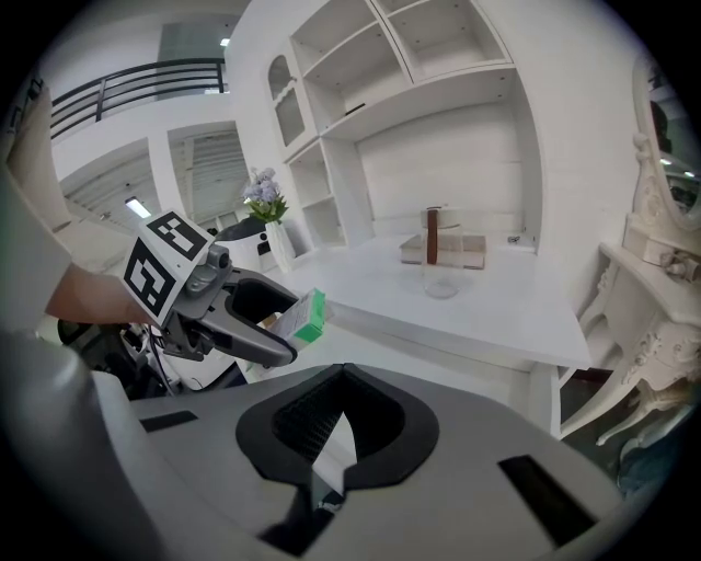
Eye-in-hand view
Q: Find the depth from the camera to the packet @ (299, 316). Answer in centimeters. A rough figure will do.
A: The camera sees the packet @ (299, 316) at a depth of 18 centimeters.
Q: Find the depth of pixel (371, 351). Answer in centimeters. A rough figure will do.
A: The camera sees pixel (371, 351) at a depth of 37 centimeters.
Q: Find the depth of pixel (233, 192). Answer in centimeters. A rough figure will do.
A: The camera sees pixel (233, 192) at a depth of 328 centimeters.
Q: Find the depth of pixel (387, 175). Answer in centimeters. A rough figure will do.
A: The camera sees pixel (387, 175) at a depth of 70 centimeters.
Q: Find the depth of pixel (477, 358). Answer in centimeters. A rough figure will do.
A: The camera sees pixel (477, 358) at a depth of 27 centimeters.
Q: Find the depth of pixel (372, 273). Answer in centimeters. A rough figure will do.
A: The camera sees pixel (372, 273) at a depth of 46 centimeters.
